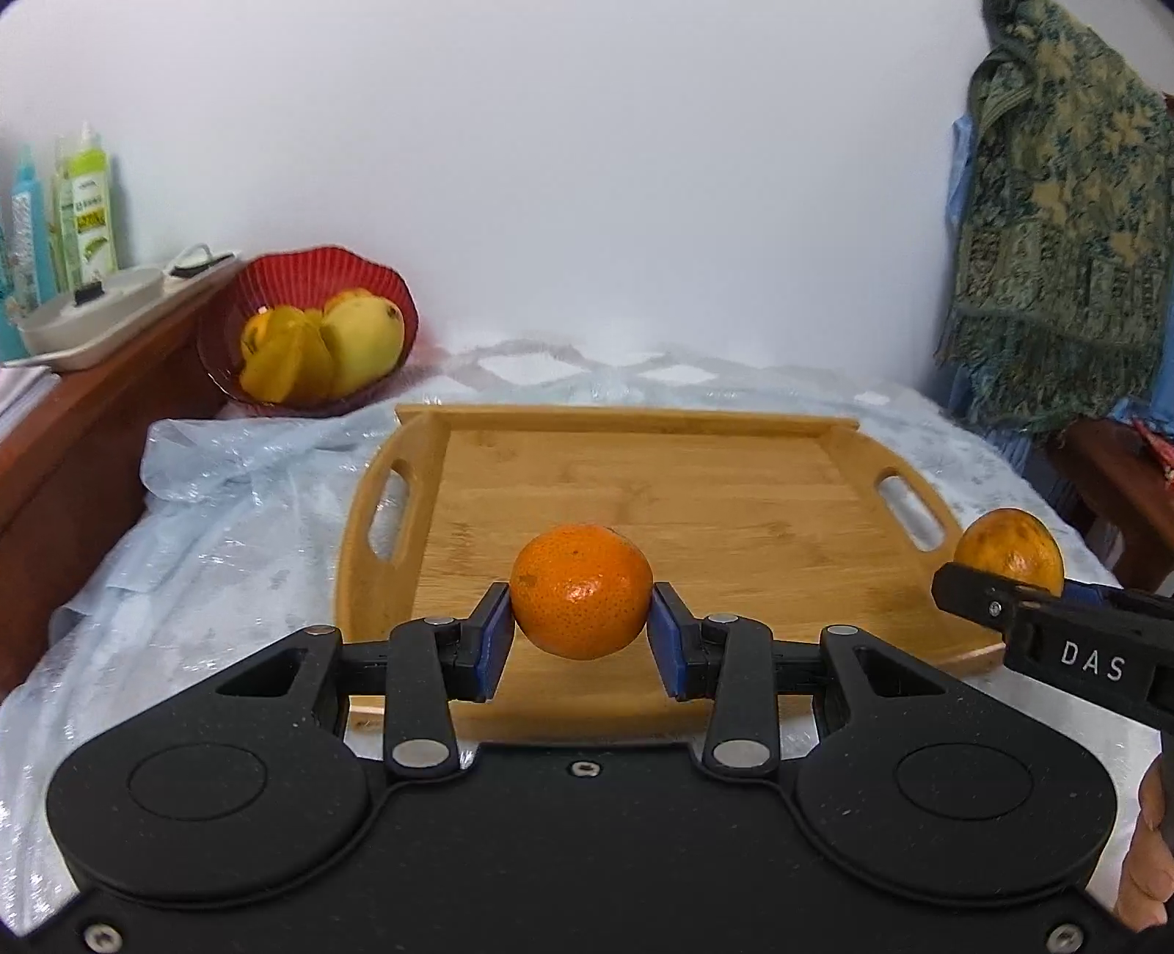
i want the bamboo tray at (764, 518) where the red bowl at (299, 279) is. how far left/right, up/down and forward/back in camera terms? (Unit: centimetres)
41.9 left, 23.0 up, 16.2 forward
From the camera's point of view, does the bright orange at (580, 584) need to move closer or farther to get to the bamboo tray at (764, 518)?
farther
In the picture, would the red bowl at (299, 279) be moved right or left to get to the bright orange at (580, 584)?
right
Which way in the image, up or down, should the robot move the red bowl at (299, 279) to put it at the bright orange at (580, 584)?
down
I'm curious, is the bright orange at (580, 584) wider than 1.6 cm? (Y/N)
Y.
